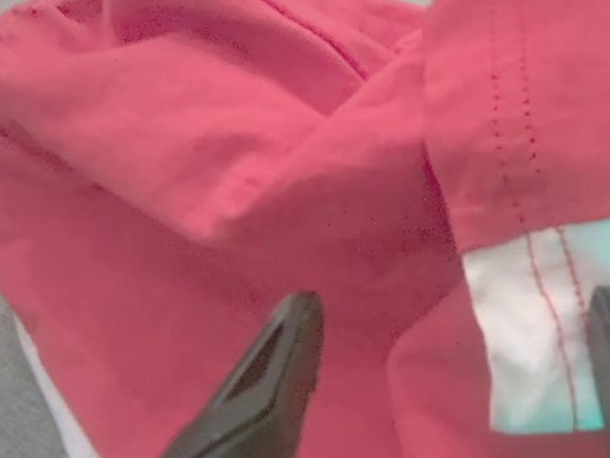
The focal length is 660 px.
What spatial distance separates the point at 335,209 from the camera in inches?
4.79

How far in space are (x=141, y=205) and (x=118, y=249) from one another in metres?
0.043

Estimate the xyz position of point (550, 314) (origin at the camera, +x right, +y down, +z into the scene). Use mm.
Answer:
(38, 13, 97)

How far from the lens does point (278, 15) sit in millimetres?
154

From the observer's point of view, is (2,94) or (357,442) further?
(2,94)

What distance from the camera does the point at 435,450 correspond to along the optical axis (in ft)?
0.365

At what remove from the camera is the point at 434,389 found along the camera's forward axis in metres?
0.115

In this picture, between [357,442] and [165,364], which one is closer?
[357,442]

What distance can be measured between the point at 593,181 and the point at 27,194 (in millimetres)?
165

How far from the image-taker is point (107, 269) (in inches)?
7.45

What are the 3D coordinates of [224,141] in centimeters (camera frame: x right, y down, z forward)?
(-1.6, -1.8, 14.1)

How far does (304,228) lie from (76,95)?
0.237 ft

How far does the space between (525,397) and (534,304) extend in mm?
14

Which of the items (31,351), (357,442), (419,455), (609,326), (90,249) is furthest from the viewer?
(31,351)

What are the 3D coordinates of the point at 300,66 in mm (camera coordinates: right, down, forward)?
(-1, -36, 150)

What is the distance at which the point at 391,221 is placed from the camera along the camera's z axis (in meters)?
0.120

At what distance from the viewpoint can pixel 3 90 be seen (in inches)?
7.21

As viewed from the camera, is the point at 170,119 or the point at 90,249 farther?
the point at 90,249

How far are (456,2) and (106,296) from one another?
0.120m

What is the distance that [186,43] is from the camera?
0.161 meters

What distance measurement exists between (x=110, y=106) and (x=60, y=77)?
1.9 centimetres

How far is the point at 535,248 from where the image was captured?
0.322 ft

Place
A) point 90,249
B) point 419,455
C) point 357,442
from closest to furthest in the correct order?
point 419,455 → point 357,442 → point 90,249
